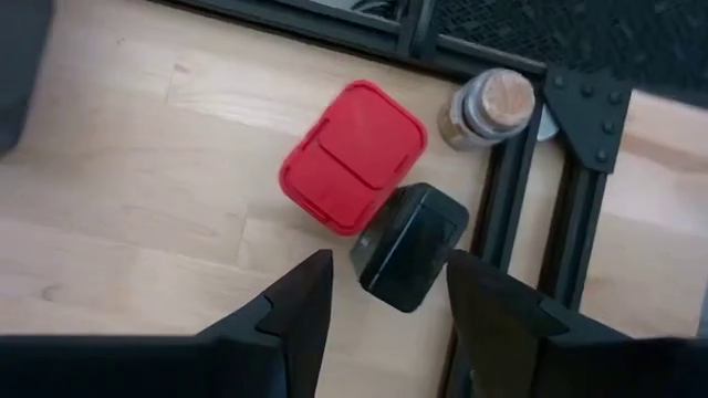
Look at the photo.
Compared with the jaws, is the black boxy spice container at 412,233 on the left or the right?
=> Right
What distance separates the black boxy spice container at 412,233 from the camera, in centimeters? A rough figure will do.
=> About 16 centimetres
